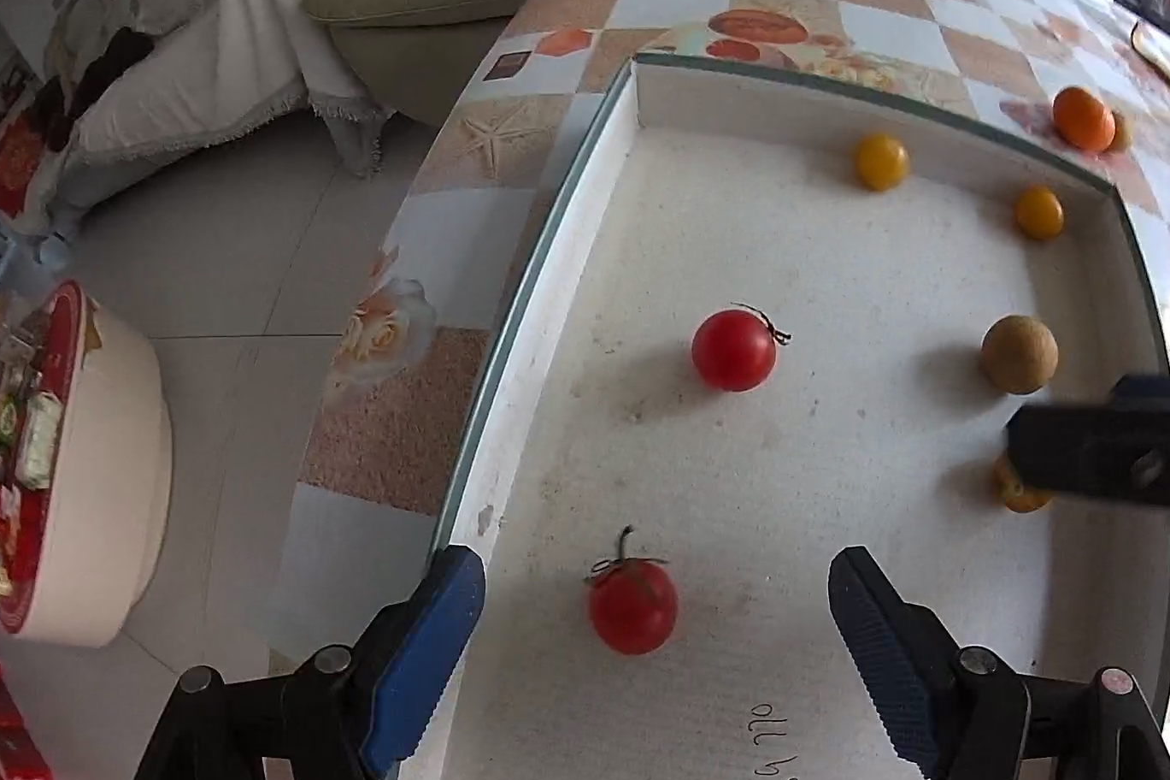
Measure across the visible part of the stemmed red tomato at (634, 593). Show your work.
Actual span ~ 2.4 cm
Edge pixels: (595, 632), (666, 564)
Span in pixels = sqrt((666 - 595)**2 + (632 - 564)**2) = 98 px
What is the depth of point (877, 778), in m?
0.111
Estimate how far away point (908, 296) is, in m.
0.162
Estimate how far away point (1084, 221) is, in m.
0.161
